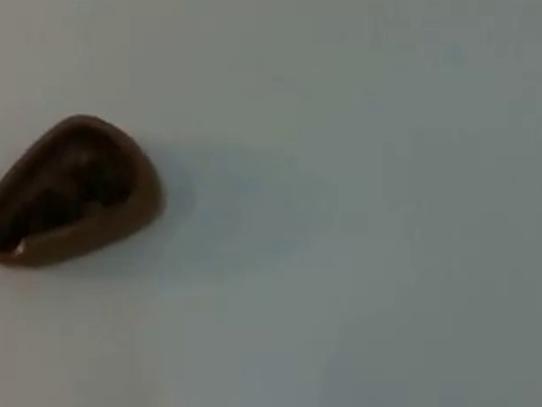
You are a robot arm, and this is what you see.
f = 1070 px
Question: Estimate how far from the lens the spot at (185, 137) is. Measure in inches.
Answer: I'd estimate 23.6 inches.

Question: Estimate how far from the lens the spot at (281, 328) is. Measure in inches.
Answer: I'd estimate 20.4 inches.

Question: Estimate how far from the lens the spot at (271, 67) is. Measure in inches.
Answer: I'd estimate 24.6 inches.

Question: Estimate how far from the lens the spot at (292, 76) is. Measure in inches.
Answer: I'd estimate 24.4 inches.

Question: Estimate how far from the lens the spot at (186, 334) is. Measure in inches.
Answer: I'd estimate 20.6 inches.

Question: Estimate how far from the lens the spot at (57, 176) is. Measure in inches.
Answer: I'd estimate 22.3 inches.

